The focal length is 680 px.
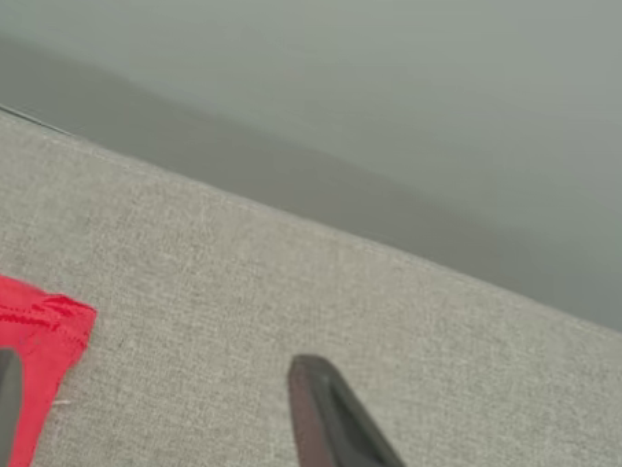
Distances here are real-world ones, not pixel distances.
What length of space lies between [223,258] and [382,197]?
0.282 meters

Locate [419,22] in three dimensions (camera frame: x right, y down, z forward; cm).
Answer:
(5.7, -11.6, 41.9)

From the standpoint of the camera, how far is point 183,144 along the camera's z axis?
0.555m

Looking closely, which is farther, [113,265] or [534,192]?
[534,192]

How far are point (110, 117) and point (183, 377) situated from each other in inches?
13.70

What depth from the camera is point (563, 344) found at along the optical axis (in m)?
0.353

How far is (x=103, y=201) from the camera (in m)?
0.285

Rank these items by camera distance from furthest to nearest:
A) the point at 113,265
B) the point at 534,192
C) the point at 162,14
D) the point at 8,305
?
the point at 534,192, the point at 162,14, the point at 113,265, the point at 8,305

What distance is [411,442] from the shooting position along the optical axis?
285mm

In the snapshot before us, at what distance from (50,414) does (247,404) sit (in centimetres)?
7.8

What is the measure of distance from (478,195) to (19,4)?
1.168ft

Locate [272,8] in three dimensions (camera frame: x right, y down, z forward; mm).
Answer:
(-25, -134, 428)

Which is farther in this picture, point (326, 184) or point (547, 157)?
point (326, 184)

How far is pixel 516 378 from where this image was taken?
0.326 metres

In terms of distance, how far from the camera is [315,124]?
1.664ft

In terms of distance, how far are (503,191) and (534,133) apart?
0.201 ft

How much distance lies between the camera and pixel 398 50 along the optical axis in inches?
17.26

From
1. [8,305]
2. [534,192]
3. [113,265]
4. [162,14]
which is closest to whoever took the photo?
[8,305]

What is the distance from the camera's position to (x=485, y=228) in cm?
56.5

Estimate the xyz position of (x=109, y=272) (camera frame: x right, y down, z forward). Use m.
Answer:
(-0.081, 0.015, 0.266)

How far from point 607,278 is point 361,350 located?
351 mm

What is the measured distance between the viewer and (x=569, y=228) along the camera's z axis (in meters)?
0.545

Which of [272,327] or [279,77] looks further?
[279,77]
